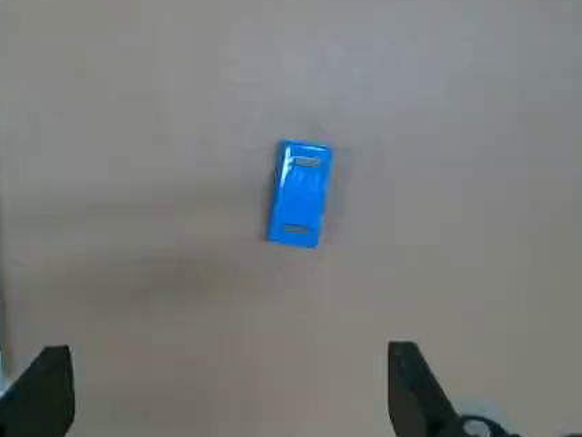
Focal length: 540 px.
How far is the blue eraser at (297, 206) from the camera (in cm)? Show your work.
Physical span: about 10.9 cm
Endpoints: (292, 245), (306, 144)
Span in the image = sqrt((306 - 292)^2 + (245 - 144)^2) = 102 px
Distance = focal length * physical span / span in the image = 540 * 10.9 / 102 = 57.7 cm
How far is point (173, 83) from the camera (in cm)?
58.0
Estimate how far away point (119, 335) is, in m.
0.601
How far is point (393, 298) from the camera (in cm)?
59.8
